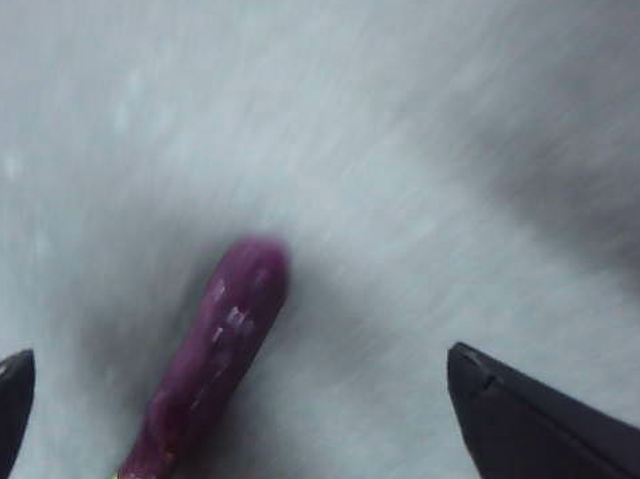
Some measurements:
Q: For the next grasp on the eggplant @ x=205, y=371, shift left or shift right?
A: left
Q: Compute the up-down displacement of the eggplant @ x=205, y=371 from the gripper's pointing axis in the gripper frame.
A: down by 9.8 cm
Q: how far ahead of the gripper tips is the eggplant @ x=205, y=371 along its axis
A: approximately 15.2 cm
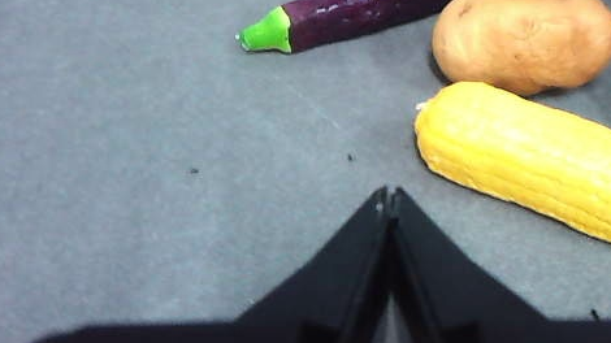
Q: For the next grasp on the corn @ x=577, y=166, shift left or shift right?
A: right
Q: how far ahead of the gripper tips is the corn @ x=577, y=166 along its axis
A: approximately 9.0 cm
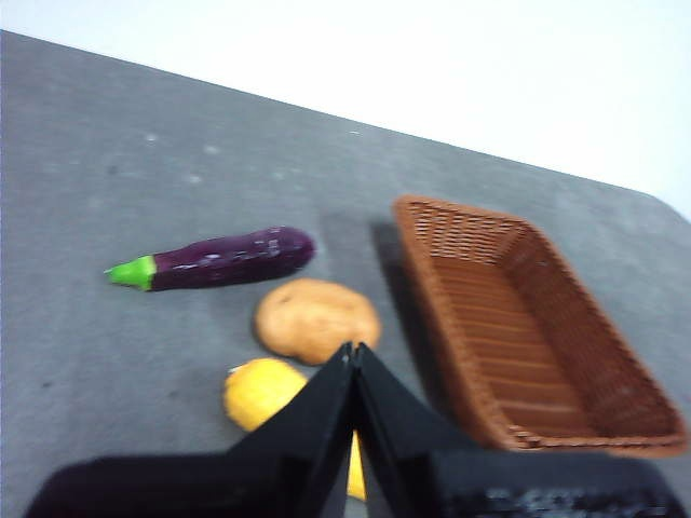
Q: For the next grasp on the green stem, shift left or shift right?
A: left
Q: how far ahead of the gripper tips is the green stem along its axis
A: approximately 22.1 cm
